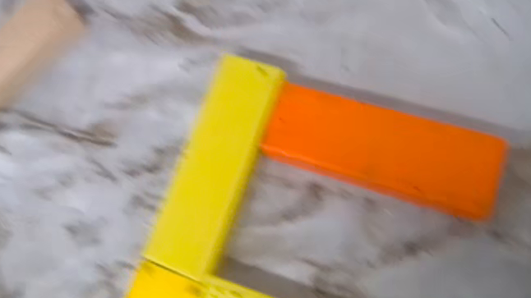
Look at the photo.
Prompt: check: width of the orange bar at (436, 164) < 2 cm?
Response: no

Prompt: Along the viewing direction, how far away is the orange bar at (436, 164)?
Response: Roughly 20.8 cm.

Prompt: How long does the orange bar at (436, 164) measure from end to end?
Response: around 8.9 cm

